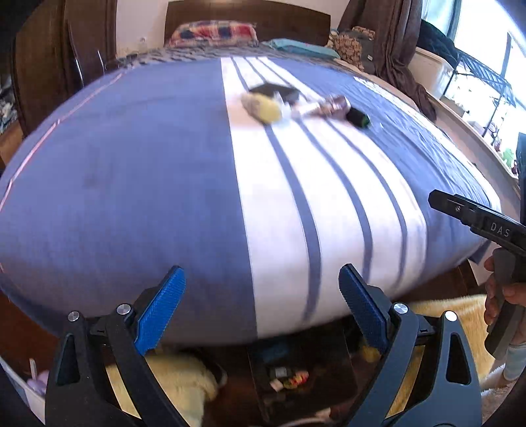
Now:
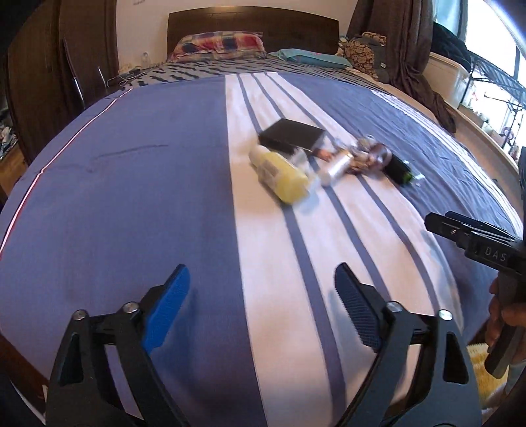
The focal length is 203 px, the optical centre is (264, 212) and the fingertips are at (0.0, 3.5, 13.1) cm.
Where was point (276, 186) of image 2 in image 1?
[259, 111]
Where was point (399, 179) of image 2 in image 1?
[358, 123]
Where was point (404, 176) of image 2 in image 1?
[362, 121]
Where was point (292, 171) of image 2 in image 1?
[270, 101]
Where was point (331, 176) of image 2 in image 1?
[301, 113]
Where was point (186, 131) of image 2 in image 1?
[190, 90]
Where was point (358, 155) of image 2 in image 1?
[324, 105]
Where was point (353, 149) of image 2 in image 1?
[321, 102]
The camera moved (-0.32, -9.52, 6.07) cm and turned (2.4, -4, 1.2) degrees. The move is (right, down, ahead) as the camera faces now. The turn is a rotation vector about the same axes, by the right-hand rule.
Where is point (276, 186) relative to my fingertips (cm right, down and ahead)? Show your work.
Same point in image 1: (259, 111)
Lens distortion: too large to triangulate
Estimated depth ≈ 17.9 cm
Right of the camera = (x − centre x) × depth ÷ focal length = (276 − 264) × 17.9 ÷ 203 = 1.1 cm
Down from the camera = (y − centre y) × depth ÷ focal length = (186 − 212) × 17.9 ÷ 203 = -2.3 cm
From the fingertips = (right, down, depth) − fingertips = (1.1, -2.3, 17.9) − (0.0, 3.5, 13.1) = (1.1, -5.8, 4.8) cm
Would closing now pinch that exact spot? no
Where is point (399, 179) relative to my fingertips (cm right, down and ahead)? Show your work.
Same point in image 1: (358, 123)
Lens distortion: too large to triangulate
Estimated depth ≈ 21.9 cm
Right of the camera ≈ 17.6 cm
Down from the camera ≈ -4.2 cm
From the fingertips = (right, down, depth) − fingertips = (17.6, -4.2, 21.9) − (0.0, 3.5, 13.1) = (17.6, -7.7, 8.8) cm
Would closing now pinch that exact spot? no
